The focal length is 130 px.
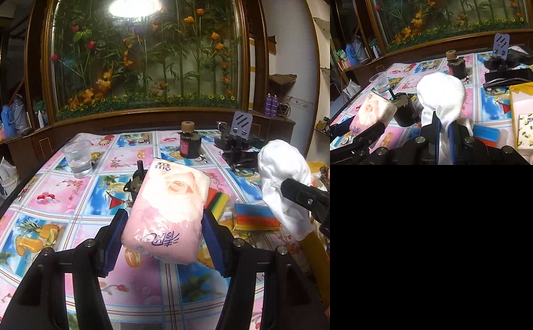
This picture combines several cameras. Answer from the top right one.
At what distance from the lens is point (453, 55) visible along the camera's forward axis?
1.259 ft

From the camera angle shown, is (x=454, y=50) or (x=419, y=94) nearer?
(x=419, y=94)

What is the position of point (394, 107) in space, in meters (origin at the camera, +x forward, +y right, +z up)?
(0.178, -0.055, -0.038)

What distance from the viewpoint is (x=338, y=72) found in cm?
190.1

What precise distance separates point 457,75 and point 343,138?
1.383ft

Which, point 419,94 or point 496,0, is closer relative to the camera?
point 419,94

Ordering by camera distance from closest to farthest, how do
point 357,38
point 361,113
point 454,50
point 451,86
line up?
point 451,86 < point 361,113 < point 454,50 < point 357,38

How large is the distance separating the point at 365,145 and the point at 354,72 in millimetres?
1909

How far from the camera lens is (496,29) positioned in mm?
1084

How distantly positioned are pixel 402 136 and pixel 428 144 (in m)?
0.206

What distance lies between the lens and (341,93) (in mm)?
1915

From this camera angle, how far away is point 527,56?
0.343 metres

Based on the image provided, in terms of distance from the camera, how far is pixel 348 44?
1.591 meters

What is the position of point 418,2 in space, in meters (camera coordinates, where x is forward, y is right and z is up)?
(1.176, -0.164, 0.878)

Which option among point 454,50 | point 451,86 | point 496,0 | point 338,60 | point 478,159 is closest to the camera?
point 478,159

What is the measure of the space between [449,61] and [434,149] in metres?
0.363

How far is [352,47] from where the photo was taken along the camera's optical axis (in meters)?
1.543

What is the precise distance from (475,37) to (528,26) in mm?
638

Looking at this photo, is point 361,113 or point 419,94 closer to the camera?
point 419,94

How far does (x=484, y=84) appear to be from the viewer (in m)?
0.297

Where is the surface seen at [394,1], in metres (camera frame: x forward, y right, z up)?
(1.225, -0.459, 0.959)

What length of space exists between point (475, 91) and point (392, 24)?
4.742 ft

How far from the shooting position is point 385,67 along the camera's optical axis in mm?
1605
